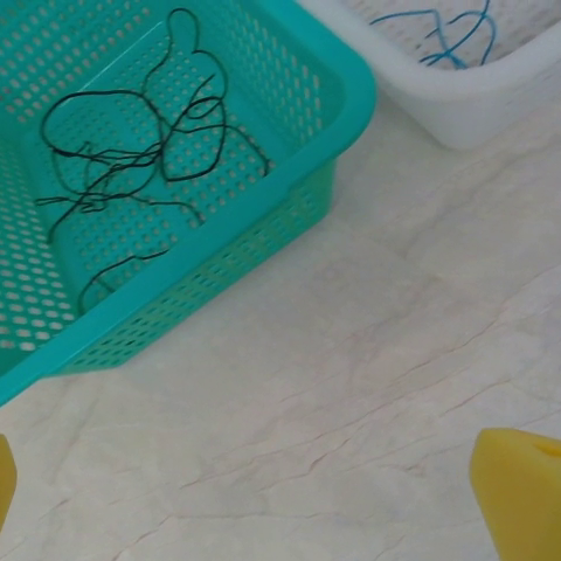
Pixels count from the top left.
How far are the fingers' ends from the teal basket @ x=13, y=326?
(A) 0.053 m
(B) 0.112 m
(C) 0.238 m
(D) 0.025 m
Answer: (C) 0.238 m
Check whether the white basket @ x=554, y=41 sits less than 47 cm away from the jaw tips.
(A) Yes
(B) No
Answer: (A) Yes
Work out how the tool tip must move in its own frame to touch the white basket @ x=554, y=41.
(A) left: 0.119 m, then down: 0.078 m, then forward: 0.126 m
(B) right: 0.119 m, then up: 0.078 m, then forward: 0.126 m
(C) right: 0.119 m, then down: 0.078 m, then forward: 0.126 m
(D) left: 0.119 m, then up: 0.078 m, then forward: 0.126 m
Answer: (B) right: 0.119 m, then up: 0.078 m, then forward: 0.126 m
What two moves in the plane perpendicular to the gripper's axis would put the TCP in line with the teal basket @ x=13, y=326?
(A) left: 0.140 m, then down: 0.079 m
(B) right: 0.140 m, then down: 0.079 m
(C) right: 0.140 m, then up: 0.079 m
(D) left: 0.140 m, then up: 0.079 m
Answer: (A) left: 0.140 m, then down: 0.079 m
